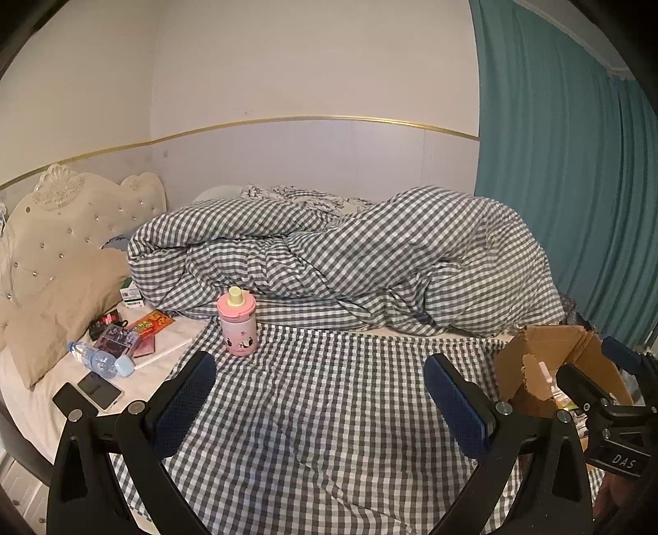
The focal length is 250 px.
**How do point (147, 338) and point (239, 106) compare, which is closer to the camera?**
Point (147, 338).

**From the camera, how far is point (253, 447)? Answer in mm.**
349 millimeters.

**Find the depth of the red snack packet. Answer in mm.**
620 millimeters.

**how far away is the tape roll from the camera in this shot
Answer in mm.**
I'd need a view that shows the tape roll, and this one doesn't.

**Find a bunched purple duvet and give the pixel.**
I can't spot any bunched purple duvet.

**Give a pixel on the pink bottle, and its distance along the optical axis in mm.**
(237, 325), 509 millimeters

